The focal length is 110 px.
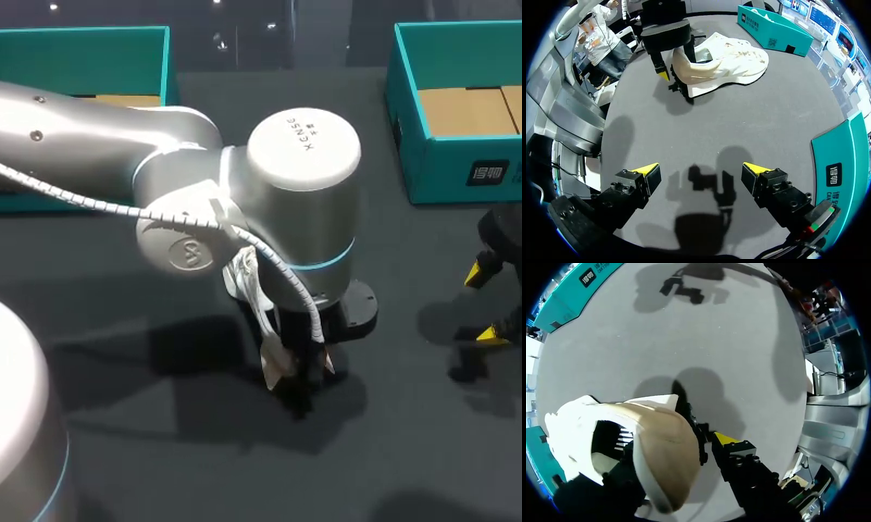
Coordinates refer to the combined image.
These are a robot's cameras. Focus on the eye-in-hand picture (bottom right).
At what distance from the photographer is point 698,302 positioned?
0.16 metres

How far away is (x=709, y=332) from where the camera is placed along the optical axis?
15.6cm

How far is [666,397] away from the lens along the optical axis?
0.453ft

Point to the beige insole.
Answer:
(663, 452)

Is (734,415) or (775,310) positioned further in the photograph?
(775,310)

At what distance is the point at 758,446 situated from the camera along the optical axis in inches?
6.31

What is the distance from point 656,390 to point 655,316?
0.400ft

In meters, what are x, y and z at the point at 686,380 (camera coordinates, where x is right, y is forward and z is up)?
(-0.010, 0.151, 0.016)

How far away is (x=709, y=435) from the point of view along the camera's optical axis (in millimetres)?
152

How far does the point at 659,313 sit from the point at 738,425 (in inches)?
8.60

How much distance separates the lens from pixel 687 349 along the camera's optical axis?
0.15 meters

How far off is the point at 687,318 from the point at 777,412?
0.22 meters

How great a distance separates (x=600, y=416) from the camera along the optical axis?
0.06 metres

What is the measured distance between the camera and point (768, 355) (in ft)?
0.55

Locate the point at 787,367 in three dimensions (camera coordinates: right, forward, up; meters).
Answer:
(0.188, 0.172, 0.050)

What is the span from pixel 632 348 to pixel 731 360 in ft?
0.49

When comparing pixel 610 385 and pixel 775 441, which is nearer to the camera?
pixel 610 385
